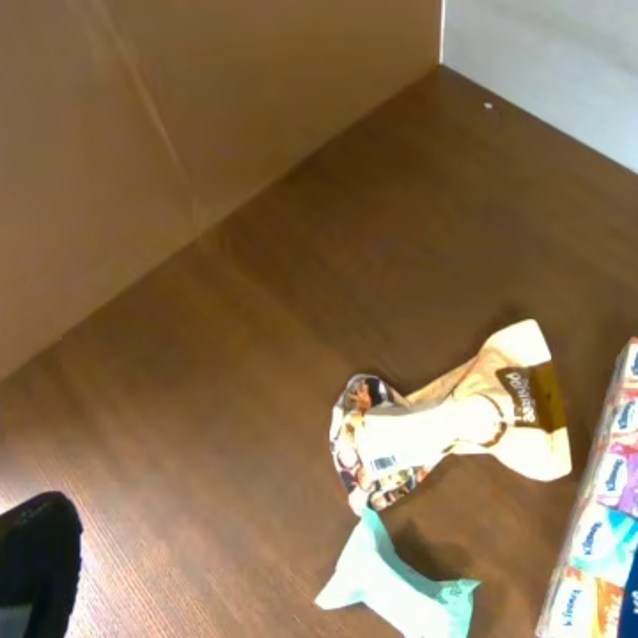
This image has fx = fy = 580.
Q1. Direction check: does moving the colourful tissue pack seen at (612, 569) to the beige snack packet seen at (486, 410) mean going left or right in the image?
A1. Left.

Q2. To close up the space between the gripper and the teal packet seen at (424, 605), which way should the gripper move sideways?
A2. Right.

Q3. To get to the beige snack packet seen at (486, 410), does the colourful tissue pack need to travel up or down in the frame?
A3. Up.

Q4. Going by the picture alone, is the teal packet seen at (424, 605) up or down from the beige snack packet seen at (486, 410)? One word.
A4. Down.

